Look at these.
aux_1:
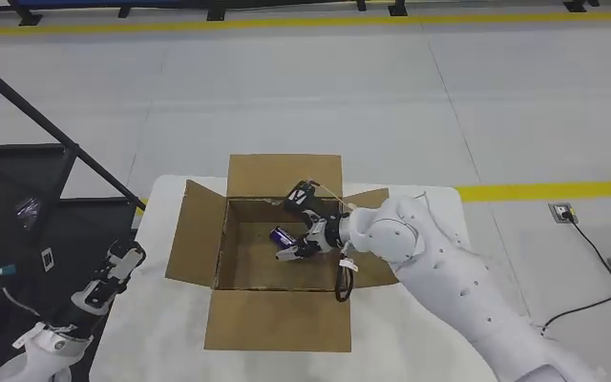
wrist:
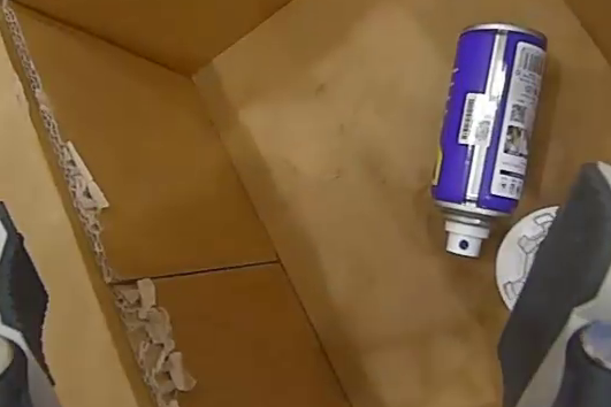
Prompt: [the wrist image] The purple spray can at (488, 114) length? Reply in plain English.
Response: Estimated 0.118 metres.

